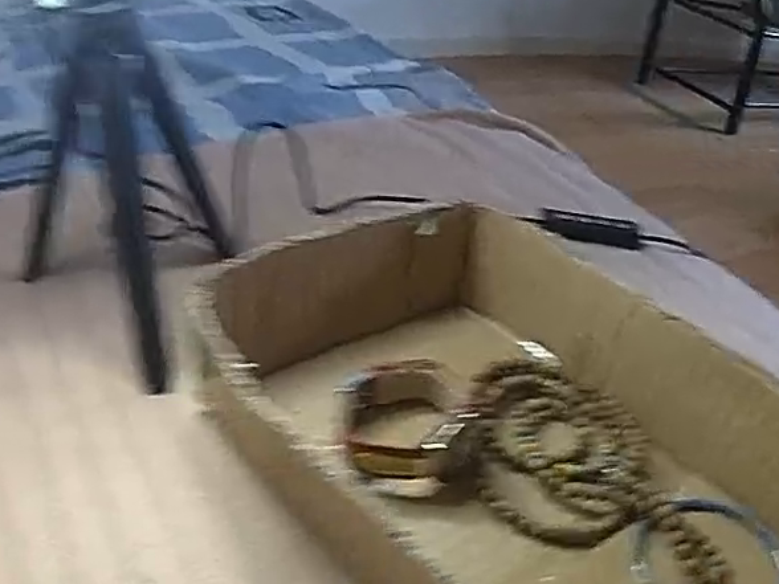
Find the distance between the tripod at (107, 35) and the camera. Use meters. ~0.317 meters
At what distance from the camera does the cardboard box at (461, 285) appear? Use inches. ~16.9 inches
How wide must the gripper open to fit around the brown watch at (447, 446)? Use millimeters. ~59 millimeters
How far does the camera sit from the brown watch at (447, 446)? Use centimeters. ~32.2 centimeters
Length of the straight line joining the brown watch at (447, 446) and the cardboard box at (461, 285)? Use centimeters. ~13.5 centimeters
